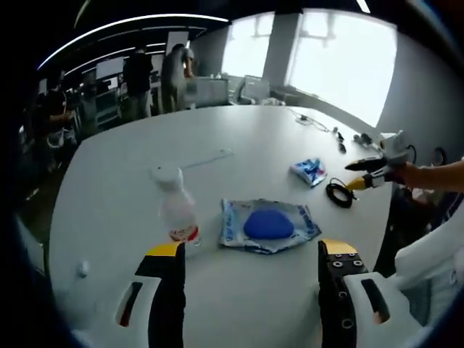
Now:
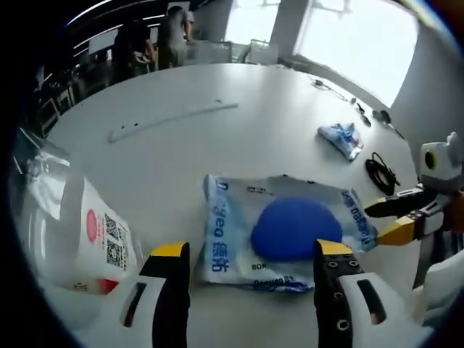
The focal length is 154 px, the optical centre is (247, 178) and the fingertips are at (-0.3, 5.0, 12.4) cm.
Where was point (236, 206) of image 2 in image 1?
[236, 214]
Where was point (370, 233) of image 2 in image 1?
[313, 228]
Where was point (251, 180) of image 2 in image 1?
[243, 202]
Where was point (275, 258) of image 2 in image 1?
[255, 237]
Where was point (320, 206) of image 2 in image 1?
[281, 214]
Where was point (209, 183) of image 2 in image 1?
[224, 203]
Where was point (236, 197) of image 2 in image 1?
[236, 209]
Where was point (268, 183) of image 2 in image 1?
[252, 203]
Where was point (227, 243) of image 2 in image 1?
[232, 229]
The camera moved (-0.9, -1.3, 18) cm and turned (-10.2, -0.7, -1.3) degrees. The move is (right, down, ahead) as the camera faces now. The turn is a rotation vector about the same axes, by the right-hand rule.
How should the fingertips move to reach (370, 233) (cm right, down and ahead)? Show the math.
Same point in image 1: (313, 228)
Lens distortion: too large to triangulate
Estimated depth ≈ 14.3 cm
Right of the camera ≈ 15.9 cm
Down from the camera ≈ 7.1 cm
Offset = (right, down, depth) - fingertips = (15.9, 7.1, 14.3) - (-0.3, 5.0, 12.4) = (16.2, 2.1, 1.9) cm
Is that point where the fingertips would close? no
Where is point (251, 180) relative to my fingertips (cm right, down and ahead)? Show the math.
Same point in image 1: (243, 202)
Lens distortion: small
With the camera's turn undone = (243, 202) rotated by (10.2, 0.7, 1.3) degrees = (245, 174)
Disparity in x = 245 - 251 = -6 px, too small to triangulate
Estimated depth ≈ 17.1 cm
Right of the camera = (x - centre x) · depth / focal length = (251 - 247) · 17.1 / 154 = 0.4 cm
Down from the camera = (y - centre y) · depth / focal length = (180 - 178) · 17.1 / 154 = 0.2 cm
Offset = (right, down, depth) - fingertips = (0.4, 0.2, 17.1) - (-0.3, 5.0, 12.4) = (0.7, -4.8, 4.7) cm
Is that point where the fingertips would close? no
